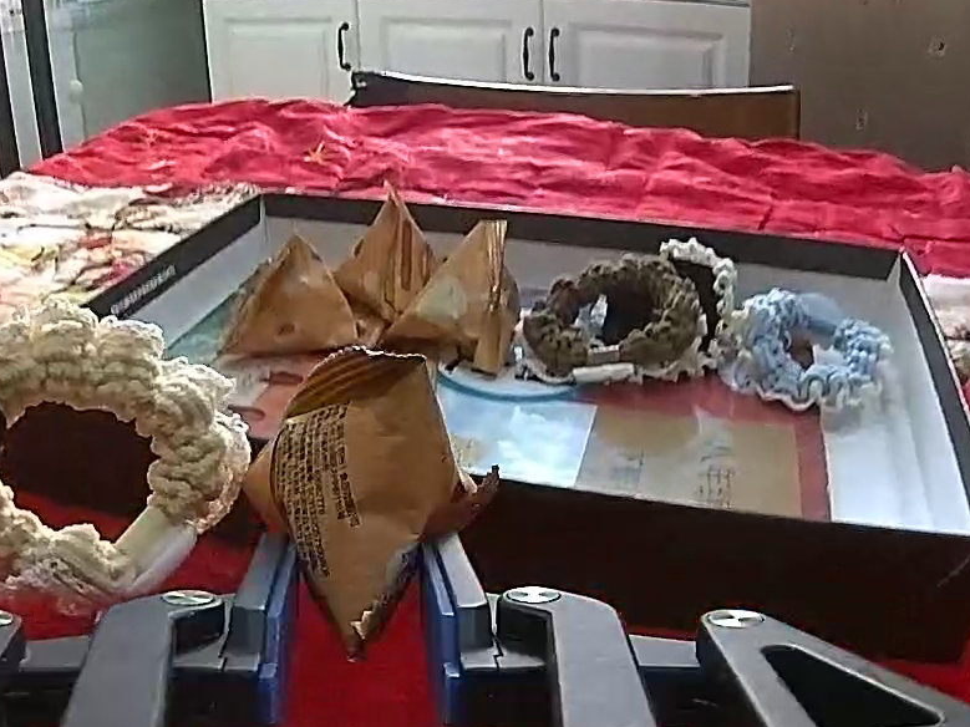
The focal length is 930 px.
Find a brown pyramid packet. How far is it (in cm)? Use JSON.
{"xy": [467, 314], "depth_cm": 35.2}
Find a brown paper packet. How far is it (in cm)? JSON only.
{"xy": [356, 477], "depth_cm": 14.4}
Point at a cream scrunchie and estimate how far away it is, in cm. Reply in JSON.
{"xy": [52, 352], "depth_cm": 17.2}
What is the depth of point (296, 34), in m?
2.143
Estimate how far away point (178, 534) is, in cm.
19.3
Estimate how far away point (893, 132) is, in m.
1.263
